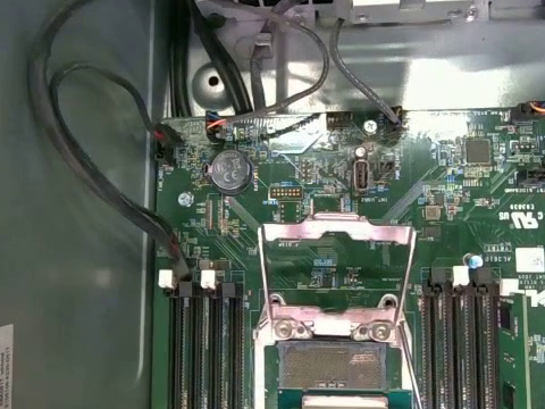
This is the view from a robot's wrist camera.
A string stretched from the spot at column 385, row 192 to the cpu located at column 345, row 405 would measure 11 cm.
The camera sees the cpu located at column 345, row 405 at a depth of 15 cm.
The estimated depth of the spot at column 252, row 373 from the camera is 22 cm.
